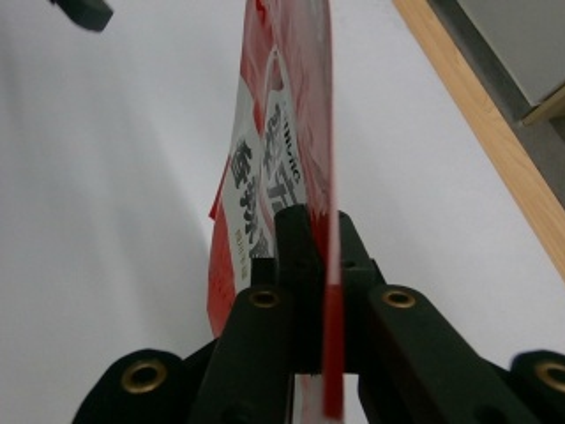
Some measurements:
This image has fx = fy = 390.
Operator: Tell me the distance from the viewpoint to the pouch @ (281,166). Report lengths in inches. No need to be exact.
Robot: around 5 in
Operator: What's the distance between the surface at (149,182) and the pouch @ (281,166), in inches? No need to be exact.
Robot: around 9 in
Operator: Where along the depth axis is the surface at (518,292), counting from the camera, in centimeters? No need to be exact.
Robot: around 37 cm
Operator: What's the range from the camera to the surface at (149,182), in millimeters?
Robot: around 327 mm
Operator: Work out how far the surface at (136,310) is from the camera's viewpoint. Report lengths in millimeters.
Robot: around 281 mm
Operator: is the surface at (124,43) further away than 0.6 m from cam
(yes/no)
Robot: no
